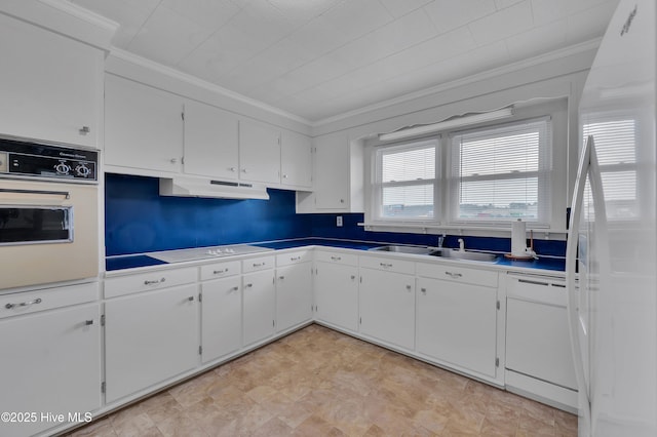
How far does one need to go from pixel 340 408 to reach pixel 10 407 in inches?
73.4

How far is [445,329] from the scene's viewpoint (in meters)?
2.51

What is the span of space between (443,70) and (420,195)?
49.9 inches

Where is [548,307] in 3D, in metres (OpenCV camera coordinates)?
(1.50, 0.60, 2.05)

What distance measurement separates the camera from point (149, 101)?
94.9 inches

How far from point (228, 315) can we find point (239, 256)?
51cm

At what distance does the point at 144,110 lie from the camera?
7.81 ft

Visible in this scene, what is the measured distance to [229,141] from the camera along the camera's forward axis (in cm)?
297

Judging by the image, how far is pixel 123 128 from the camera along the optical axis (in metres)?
2.28

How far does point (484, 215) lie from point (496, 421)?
1.68 metres

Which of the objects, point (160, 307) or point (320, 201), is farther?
point (320, 201)

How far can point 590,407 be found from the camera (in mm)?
768

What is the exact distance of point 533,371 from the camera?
2.12 meters

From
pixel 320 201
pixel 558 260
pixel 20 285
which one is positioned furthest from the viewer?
pixel 320 201

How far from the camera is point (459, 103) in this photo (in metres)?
2.72

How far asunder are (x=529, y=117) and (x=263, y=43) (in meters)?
2.27

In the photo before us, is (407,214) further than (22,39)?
Yes

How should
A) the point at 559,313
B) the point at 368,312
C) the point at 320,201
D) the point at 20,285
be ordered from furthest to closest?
the point at 320,201, the point at 368,312, the point at 559,313, the point at 20,285

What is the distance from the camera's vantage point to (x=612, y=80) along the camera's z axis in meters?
0.54

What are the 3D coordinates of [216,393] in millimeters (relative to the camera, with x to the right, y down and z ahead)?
(-831, 1294, 2227)

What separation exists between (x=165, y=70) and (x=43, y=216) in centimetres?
147

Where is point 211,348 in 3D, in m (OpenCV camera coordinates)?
(-0.97, 1.09, 2.52)

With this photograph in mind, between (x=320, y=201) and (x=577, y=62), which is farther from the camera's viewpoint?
(x=320, y=201)
